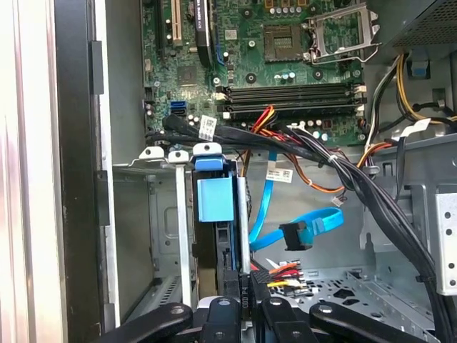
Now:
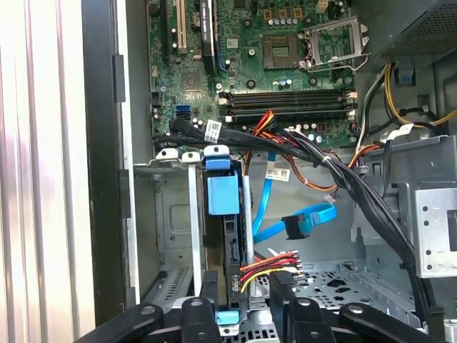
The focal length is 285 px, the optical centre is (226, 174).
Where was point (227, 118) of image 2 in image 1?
[225, 114]
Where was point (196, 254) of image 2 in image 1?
[185, 265]
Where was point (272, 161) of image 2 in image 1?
[273, 161]
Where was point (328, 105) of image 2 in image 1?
[334, 100]
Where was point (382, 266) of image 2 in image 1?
[394, 275]
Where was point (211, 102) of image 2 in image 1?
[208, 98]
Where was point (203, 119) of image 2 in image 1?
[200, 116]
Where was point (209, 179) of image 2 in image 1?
[199, 181]
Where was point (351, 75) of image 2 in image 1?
[360, 67]
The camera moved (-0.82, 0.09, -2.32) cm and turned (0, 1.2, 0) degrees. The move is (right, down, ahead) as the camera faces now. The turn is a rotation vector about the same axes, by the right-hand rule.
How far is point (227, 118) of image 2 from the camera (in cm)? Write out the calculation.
Same point in image 1: (225, 114)
Lens distortion: small
Without the rotation = (225, 114) rotated by (0, -1.2, 0) degrees = (219, 114)
Parallax in x = 219 - 227 = -8 px, too small to triangulate
Estimated depth ≈ 31.7 cm
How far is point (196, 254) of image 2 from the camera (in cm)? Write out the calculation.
Same point in image 1: (185, 265)
Lens distortion: small
Without the rotation = (185, 265) rotated by (0, -1.2, 0) degrees = (179, 265)
Parallax in x = 179 - 196 = -17 px
Pixels from centre = 179 - 226 = -47 px
Depth = (focal length · move right - pixels from centre · move ahead) / parallax = (285 · (-0.82) - (-47) · (-2.32)) / (-17) = (-233.7 - 109.04) / (-17) = -342.74 / (-17) = 20.2 cm
